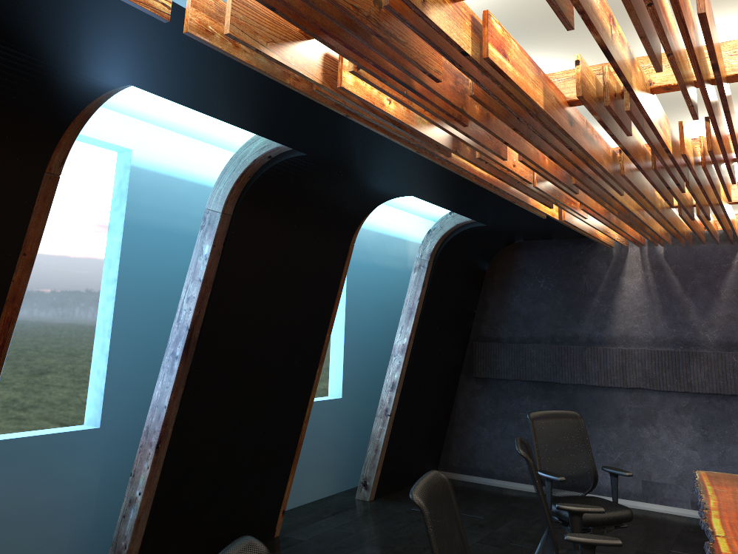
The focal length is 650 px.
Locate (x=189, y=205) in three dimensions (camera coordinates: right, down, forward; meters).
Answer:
(-1.66, -0.66, 5.97)

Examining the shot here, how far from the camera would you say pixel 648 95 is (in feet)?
10.2

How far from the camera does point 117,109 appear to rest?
5.20 m

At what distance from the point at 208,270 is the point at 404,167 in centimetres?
160

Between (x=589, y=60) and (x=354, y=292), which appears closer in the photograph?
(x=589, y=60)

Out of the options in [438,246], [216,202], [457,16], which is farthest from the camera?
[438,246]

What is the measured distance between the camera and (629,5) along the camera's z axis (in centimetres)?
200

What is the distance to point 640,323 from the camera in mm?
7777

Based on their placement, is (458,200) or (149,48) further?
(458,200)

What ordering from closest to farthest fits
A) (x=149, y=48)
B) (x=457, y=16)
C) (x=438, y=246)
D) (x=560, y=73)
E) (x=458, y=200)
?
(x=457, y=16), (x=149, y=48), (x=560, y=73), (x=458, y=200), (x=438, y=246)

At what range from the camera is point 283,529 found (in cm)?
653

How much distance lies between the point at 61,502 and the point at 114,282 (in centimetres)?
162

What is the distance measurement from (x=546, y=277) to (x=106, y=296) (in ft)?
17.6

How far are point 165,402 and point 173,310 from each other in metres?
1.23

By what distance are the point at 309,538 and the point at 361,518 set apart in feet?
2.65

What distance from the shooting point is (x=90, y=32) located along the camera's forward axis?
2612 mm

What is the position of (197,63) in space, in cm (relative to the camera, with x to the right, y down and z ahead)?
(-80, -98, 289)

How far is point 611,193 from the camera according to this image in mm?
4930

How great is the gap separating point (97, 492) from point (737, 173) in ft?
21.8

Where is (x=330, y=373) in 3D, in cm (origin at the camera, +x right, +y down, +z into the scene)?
(-46, 115, 816)

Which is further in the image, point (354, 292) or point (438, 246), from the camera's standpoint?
point (354, 292)

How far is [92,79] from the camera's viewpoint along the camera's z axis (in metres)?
3.14

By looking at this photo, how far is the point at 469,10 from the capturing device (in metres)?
2.45
